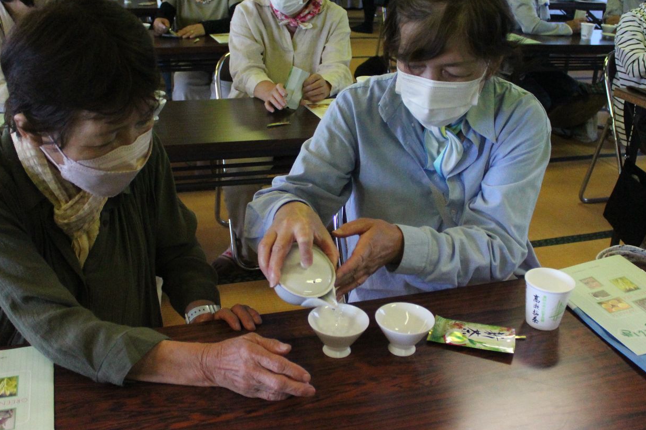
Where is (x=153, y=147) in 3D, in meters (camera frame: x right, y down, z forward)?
(-0.34, -0.14, 1.30)

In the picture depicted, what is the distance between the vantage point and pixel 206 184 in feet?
7.95

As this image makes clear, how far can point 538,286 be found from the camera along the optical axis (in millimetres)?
1082

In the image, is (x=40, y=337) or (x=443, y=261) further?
(x=443, y=261)

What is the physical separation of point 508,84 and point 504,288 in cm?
44

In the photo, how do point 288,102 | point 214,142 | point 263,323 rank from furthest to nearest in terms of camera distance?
point 288,102 → point 214,142 → point 263,323

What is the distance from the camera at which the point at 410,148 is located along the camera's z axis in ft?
4.48

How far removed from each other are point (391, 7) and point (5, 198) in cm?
76

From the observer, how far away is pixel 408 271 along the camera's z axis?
1.18 meters

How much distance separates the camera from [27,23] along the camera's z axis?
96cm

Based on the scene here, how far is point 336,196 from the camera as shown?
1419 millimetres

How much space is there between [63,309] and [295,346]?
0.36m

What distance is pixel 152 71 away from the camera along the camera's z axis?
40.0 inches

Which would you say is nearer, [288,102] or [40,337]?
[40,337]

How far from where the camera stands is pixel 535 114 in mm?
1311

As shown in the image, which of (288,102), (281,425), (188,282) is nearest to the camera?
(281,425)

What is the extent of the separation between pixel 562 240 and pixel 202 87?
221 cm

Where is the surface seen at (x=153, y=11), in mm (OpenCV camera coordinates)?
(-1117, -1343, 4273)

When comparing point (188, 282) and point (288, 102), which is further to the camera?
point (288, 102)

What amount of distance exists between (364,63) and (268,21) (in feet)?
1.61

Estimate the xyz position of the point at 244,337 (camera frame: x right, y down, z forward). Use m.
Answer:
(-0.12, 0.18, 0.97)

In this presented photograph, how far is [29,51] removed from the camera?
937mm

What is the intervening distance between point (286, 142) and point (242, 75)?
2.28 ft
